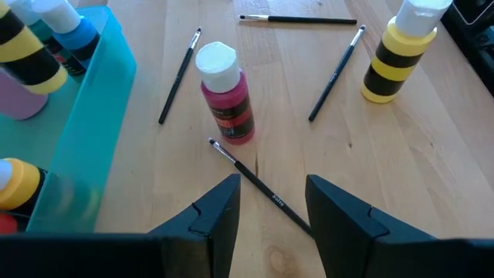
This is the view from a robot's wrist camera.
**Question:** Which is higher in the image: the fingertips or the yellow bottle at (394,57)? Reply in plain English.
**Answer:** The yellow bottle at (394,57) is higher in the image.

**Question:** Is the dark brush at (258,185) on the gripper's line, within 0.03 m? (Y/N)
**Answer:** N

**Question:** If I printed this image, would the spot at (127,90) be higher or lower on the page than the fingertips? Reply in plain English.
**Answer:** The spot at (127,90) is higher in the image.

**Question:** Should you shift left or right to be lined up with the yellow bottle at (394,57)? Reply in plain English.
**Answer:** To bring the tool in line with the yellow bottle at (394,57), nudge it right.

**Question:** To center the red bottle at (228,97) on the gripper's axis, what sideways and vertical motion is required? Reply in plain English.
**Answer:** The in-plane displacement from the gripper axis to the red bottle at (228,97) amounts to 0.025 m left and 0.024 m up.

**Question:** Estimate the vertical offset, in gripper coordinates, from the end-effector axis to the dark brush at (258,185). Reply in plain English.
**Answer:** The TCP, moving up or down in the gripper's own frame to center on the dark brush at (258,185), needs to go 0.055 m down.

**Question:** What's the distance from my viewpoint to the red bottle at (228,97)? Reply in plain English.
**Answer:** From the look of it, the red bottle at (228,97) is 0.177 m from the camera.

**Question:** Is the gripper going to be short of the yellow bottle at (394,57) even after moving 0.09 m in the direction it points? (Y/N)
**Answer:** Y

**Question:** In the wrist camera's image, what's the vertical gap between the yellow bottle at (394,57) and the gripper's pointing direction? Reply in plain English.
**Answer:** The up/down move of the end effector in its own frame that lines it up with the yellow bottle at (394,57) is 0.051 m up.

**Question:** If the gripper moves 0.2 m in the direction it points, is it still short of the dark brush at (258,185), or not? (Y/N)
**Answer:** N

